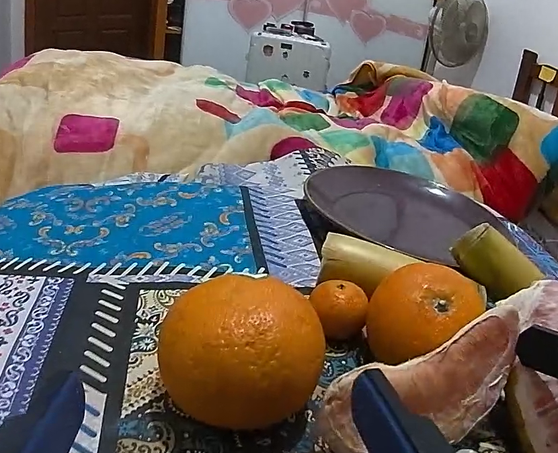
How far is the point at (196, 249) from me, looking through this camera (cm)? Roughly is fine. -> 27cm from the camera.
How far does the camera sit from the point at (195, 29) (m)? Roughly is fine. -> That's 1.92m.
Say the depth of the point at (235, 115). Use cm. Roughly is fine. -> Its depth is about 74cm.
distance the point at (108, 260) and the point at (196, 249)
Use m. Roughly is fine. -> They're about 0.06m apart.
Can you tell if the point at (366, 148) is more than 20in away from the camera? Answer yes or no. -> yes
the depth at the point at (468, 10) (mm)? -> 1625mm.
